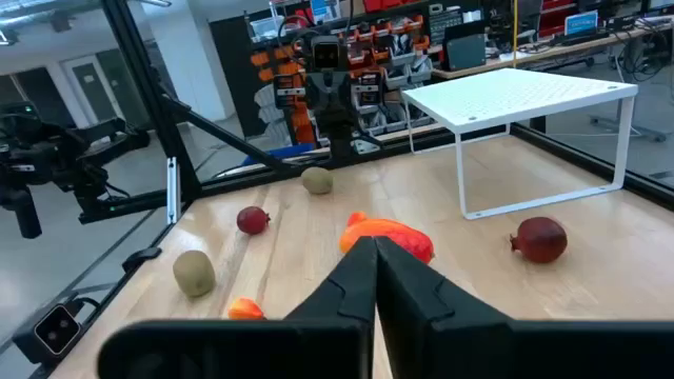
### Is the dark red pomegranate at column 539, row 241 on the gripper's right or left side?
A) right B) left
A

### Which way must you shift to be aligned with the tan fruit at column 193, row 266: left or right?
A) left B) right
A

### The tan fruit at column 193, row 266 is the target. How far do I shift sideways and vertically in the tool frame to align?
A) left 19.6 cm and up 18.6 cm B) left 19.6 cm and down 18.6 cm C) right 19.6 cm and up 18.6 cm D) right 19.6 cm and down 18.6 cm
B

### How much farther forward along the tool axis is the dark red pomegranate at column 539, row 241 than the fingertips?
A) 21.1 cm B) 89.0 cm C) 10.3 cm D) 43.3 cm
A

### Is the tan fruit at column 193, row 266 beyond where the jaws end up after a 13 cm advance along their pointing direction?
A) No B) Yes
B

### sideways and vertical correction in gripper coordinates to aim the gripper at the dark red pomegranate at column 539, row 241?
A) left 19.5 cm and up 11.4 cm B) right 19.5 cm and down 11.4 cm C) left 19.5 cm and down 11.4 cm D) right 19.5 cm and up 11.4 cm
B

